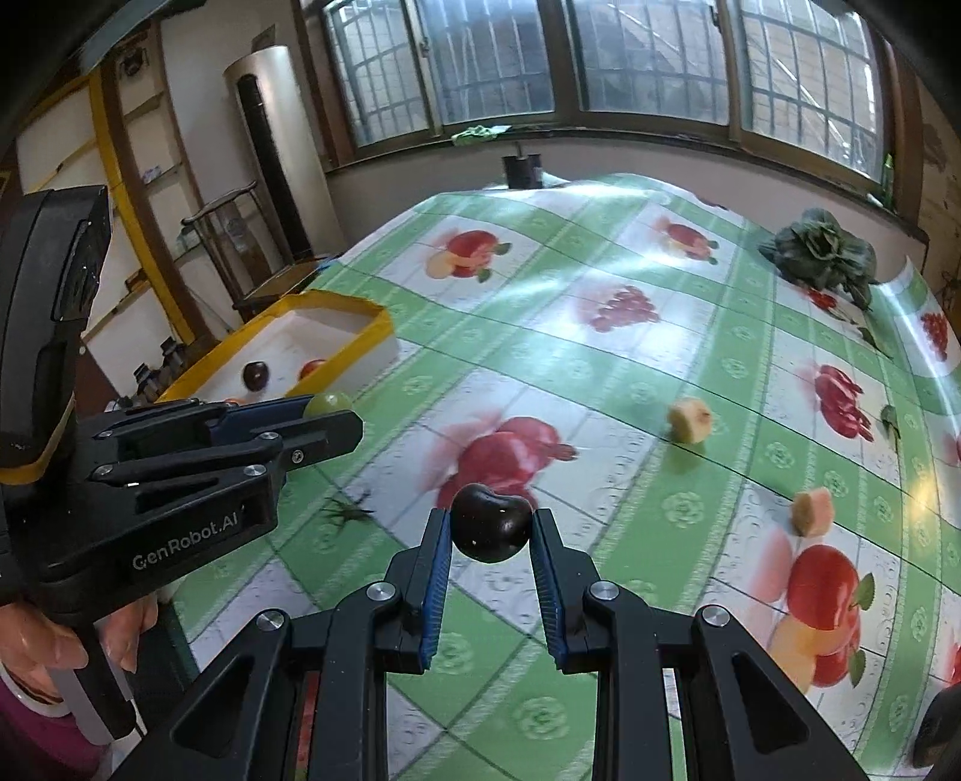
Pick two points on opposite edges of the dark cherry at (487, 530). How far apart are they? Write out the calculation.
Actual size ≈ 2.3 cm
Opposite edges: (478, 561), (499, 493)
Apparent size = √((499 - 478)² + (561 - 493)²) = 71 px
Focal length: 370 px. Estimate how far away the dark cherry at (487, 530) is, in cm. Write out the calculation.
Depth = focal length · actual size / apparent size = 370 · 2.3 / 71 = 12.0 cm
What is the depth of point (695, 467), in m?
0.19
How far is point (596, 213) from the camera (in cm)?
40.4
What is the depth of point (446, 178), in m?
1.38
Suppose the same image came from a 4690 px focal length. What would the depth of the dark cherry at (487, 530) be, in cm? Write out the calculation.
Depth = focal length · actual size / apparent size = 4690 · 2.3 / 71 = 151.9 cm
